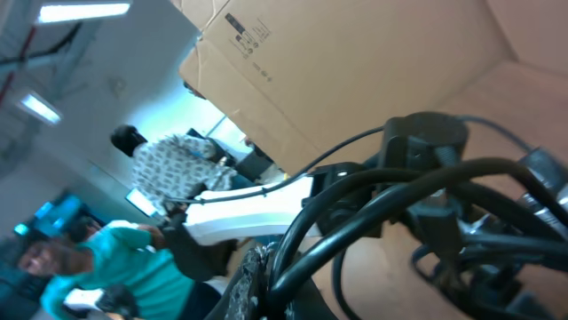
Comparing pixel x=541, y=132 and pixel x=92, y=123, the smaller distance from the camera belongs to pixel x=541, y=132.
From where the picture was taken, pixel x=551, y=47 is about 0.56 m away.
Seen from the camera, pixel x=144, y=70 lies at a depth of 3.34 m.
The Euclidean distance from pixel x=144, y=70 to pixel x=551, y=47 measures 3.60 m.
The camera sees pixel x=494, y=48 at a depth of 0.77 m.
Of pixel x=206, y=236 and pixel x=35, y=62, the camera is closer to pixel x=206, y=236.
Pixel x=494, y=48 and pixel x=35, y=62 sit about 4.28 m from each other.
